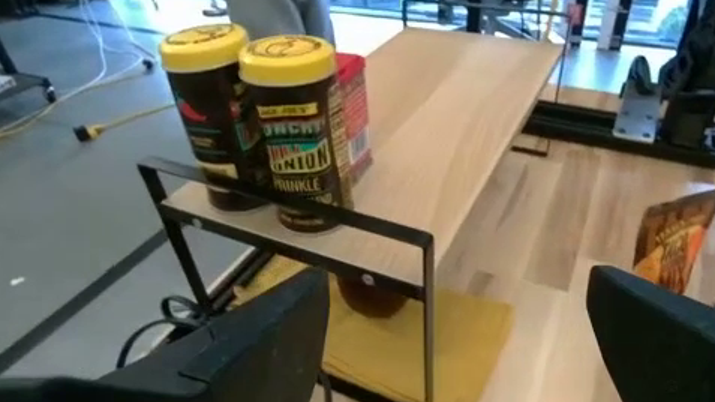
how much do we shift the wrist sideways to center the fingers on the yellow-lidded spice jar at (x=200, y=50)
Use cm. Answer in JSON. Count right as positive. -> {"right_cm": -12}
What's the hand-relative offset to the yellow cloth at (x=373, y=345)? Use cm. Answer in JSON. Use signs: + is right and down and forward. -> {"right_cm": -4, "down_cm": 19, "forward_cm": 24}
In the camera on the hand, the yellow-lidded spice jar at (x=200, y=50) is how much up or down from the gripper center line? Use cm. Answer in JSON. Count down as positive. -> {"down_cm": -5}
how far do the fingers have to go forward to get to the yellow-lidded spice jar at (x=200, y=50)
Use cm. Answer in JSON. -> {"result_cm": 17}
